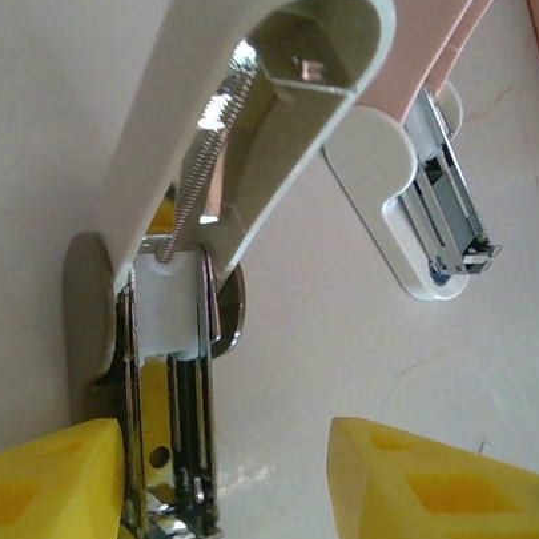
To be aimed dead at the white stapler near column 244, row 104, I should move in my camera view up.
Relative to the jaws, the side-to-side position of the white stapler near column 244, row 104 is 2 mm right.
